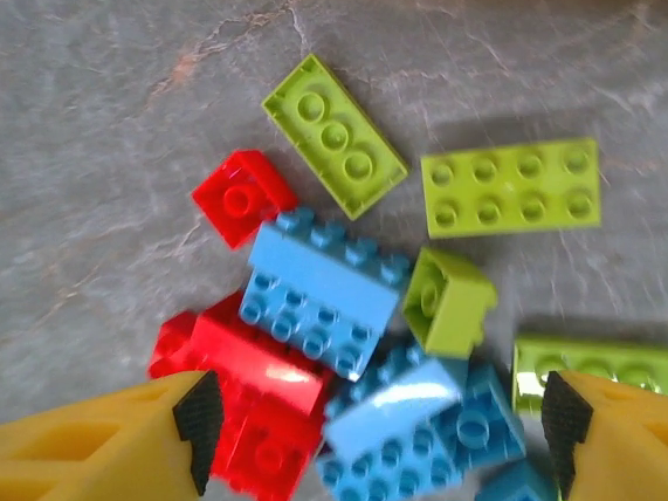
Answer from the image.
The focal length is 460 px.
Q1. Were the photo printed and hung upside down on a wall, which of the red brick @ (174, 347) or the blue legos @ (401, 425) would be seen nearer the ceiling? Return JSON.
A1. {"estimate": "the blue legos"}

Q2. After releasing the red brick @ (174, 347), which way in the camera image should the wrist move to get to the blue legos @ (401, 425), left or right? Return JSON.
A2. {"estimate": "right"}

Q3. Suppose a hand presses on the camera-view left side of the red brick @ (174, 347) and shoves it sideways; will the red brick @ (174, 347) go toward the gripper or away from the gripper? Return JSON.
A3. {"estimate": "toward the gripper"}

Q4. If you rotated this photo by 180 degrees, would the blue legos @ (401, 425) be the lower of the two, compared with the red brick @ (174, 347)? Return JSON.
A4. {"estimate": "no"}

